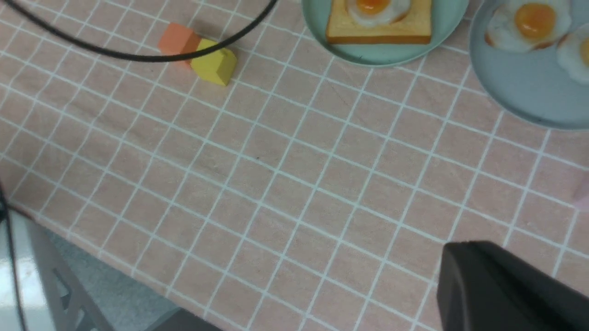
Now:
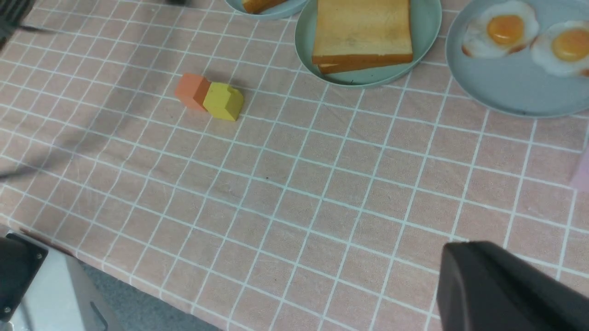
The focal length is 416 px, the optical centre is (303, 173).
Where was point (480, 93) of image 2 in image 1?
[497, 91]
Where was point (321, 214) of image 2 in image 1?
[313, 205]
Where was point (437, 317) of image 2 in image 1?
[422, 325]
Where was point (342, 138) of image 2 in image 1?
[344, 122]
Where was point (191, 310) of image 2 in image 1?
[166, 294]
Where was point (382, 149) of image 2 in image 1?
[385, 140]
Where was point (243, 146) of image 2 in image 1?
[233, 118]
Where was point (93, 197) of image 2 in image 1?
[58, 156]
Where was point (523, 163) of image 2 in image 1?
[530, 175]
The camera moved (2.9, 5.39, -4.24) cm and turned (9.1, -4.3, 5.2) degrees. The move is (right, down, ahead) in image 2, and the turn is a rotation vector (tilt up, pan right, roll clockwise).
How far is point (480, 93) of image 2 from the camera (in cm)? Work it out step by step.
Same point in image 1: (497, 91)
Lens distortion: small
Corrected for the turn = (497, 91) rotated by (-9.1, 4.3, -5.2) degrees = (526, 137)
Shift in x = 526 - 480 = 46 px
Pixels from centre = 526 - 303 = 223 px
Depth = (focal length * move right - pixels from centre * move ahead) / shift = (416 * 2.9 - 223 * (-4.24)) / 46 = (1206.4 - (-945.52)) / 46 = 2151.92 / 46 = 46.8 cm
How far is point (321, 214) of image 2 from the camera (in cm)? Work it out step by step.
Same point in image 1: (313, 205)
Lens distortion: small
Corrected for the turn = (313, 205) rotated by (-9.1, 4.3, -5.2) degrees = (351, 271)
Shift in y = 271 - 214 = 57 px
Pixels from centre = 271 - 173 = 98 px
Depth = (focal length * move down - pixels from centre * move ahead) / shift = (416 * 5.39 - 98 * (-4.24)) / 57 = (2242.24 - (-415.52)) / 57 = 2657.76 / 57 = 46.6 cm
